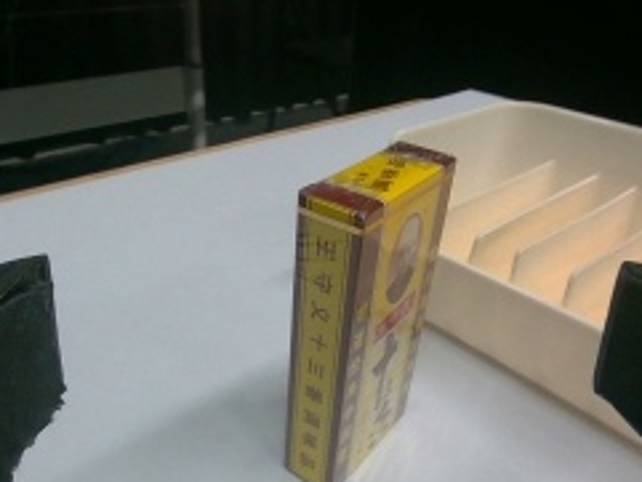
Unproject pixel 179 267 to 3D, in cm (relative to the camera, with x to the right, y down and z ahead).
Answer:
(-9.0, 1.7, 36.0)

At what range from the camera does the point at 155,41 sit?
2135 mm

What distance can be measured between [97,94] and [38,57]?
0.722ft

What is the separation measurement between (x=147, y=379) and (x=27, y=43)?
6.270 ft

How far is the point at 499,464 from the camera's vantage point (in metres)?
0.240

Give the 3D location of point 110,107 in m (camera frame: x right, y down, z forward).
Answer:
(-0.758, -0.478, 2.042)

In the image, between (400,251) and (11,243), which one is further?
(11,243)

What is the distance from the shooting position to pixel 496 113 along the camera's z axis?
37.4cm

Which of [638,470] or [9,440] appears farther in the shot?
[638,470]

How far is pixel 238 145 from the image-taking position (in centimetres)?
56.3

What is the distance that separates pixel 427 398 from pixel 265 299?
4.37 inches

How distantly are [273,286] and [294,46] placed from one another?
88.24 inches

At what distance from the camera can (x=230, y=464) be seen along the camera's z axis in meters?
0.229

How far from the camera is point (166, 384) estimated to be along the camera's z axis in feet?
0.876

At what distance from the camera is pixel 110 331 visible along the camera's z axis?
29.9 centimetres

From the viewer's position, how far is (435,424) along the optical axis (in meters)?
0.257

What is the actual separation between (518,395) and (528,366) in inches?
0.64

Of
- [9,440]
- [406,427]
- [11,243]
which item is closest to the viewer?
[9,440]

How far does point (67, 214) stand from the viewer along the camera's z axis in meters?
0.415

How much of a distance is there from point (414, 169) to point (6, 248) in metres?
0.296

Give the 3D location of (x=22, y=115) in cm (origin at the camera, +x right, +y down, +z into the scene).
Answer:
(-96.8, -40.6, 181.3)

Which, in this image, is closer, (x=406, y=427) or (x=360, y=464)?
(x=360, y=464)

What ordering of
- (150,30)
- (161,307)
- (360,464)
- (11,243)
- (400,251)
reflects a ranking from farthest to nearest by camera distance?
(150,30) > (11,243) > (161,307) > (360,464) > (400,251)
